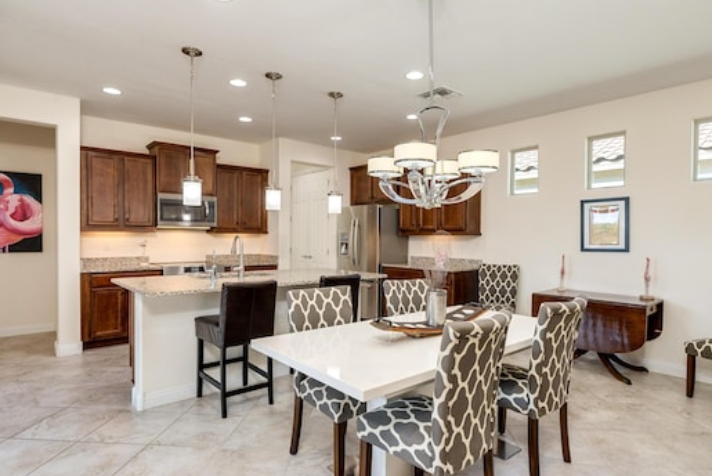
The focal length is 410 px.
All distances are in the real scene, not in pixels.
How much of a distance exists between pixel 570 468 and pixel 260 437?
190 cm

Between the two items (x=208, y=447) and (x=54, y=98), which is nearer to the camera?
(x=208, y=447)

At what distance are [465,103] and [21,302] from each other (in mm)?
5866

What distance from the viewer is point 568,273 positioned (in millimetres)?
4645

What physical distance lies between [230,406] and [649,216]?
4.27 metres

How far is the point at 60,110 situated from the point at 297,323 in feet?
12.1

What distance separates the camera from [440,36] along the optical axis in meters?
2.96

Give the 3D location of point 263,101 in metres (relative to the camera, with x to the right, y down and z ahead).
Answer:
(-0.99, -1.46, 4.48)

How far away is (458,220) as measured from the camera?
18.0 ft

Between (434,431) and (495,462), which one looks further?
(495,462)

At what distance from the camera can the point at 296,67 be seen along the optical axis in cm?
356

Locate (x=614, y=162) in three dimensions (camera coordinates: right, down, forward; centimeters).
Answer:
(276, -80, 437)

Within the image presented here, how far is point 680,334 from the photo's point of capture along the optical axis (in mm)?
3887

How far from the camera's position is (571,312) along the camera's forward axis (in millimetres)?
2187

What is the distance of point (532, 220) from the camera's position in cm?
497

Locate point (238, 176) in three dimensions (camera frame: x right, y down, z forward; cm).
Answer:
(-171, -90, 610)

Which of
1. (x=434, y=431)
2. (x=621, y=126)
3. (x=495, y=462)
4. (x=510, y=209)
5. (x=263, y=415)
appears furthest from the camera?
(x=510, y=209)

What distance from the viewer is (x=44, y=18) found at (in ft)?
9.24

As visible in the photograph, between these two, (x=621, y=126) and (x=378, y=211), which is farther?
(x=378, y=211)

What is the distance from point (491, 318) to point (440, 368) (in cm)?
30

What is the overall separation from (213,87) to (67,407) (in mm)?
2992

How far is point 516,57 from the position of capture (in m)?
3.28

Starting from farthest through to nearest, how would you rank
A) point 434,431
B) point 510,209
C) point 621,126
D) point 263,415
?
1. point 510,209
2. point 621,126
3. point 263,415
4. point 434,431
